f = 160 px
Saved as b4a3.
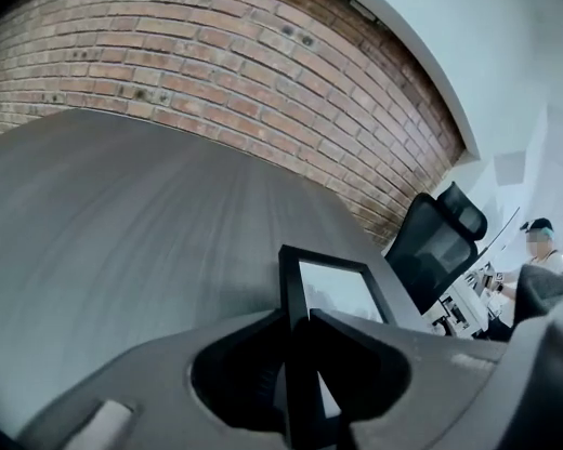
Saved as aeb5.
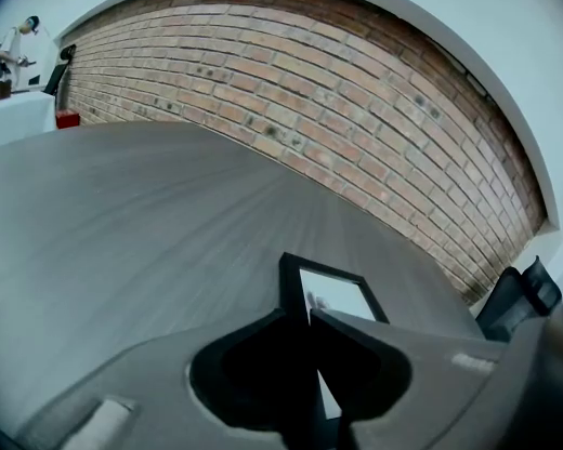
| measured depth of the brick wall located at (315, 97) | 47.0 cm. |
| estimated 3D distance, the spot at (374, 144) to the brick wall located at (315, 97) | 25.5 cm. |
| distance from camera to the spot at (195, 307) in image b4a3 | 14.5 cm. |
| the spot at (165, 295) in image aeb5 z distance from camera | 10.5 cm. |
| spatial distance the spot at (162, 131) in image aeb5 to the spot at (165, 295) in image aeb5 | 50.4 cm. |
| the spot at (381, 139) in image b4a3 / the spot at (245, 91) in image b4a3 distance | 58.5 cm. |
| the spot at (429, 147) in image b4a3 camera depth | 62.9 cm. |
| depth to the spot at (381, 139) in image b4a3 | 60.3 cm. |
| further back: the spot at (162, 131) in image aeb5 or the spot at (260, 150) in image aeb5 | The spot at (260, 150) in image aeb5. |
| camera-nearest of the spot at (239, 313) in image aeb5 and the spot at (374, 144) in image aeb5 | The spot at (239, 313) in image aeb5. |
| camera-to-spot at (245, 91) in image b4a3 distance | 46.9 cm. |
